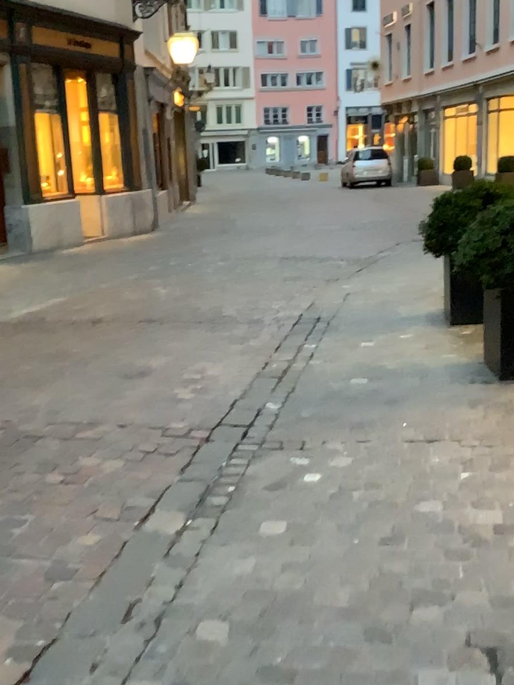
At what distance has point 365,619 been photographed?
253 cm

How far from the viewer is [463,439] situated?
4.02m

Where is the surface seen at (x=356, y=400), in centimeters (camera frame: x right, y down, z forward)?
(52, 30, 474)

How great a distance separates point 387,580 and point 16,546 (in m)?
1.25

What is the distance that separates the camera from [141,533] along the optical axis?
3189 millimetres

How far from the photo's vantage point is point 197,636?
249 cm

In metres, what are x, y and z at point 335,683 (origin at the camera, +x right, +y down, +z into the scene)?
(0.19, 0.84, 2.23)

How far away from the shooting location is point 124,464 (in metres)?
3.87

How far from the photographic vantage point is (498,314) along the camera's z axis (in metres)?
4.98

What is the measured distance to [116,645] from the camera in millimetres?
2466

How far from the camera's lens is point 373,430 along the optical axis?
13.9ft

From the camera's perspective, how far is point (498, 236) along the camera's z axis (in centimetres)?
496

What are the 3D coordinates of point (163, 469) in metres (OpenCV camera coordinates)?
(-0.39, 0.53, 3.83)
